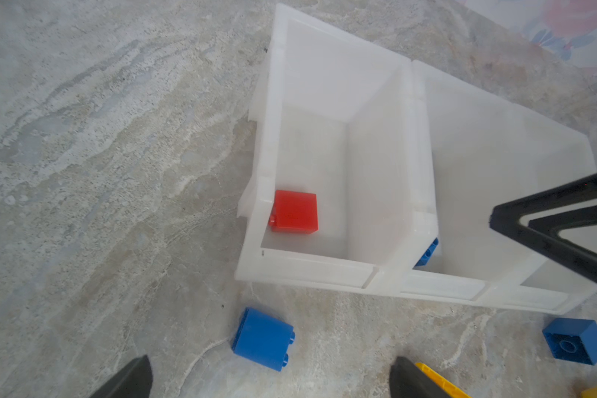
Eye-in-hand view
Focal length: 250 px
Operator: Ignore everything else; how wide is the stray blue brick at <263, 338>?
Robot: 40 mm
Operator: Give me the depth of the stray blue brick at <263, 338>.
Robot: 184 mm
